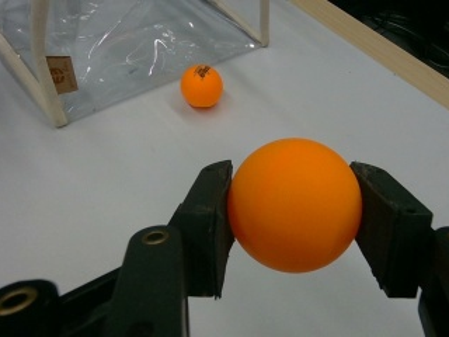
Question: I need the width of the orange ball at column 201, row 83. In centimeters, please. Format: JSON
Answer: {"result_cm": 3.7}

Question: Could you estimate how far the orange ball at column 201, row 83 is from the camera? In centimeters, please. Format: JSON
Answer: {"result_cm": 27.5}

